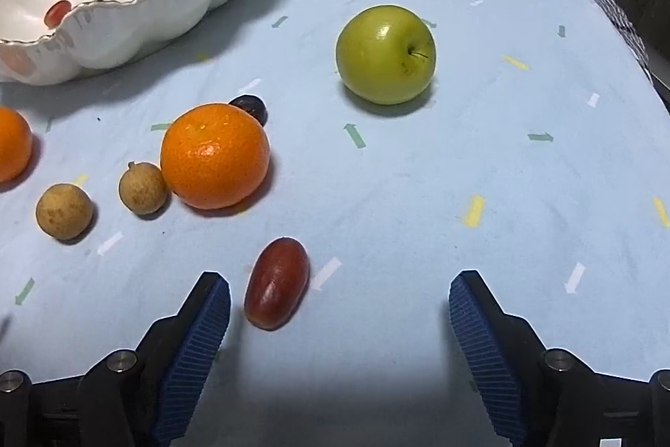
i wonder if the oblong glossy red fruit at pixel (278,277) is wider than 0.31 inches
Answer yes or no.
yes
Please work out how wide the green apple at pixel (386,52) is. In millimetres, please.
47 millimetres
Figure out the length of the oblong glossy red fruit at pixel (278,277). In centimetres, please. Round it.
3 centimetres
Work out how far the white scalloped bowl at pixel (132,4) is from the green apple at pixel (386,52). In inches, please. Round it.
5 inches
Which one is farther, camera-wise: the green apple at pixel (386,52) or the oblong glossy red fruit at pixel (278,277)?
the green apple
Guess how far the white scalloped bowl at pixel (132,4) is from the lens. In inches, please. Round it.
7 inches
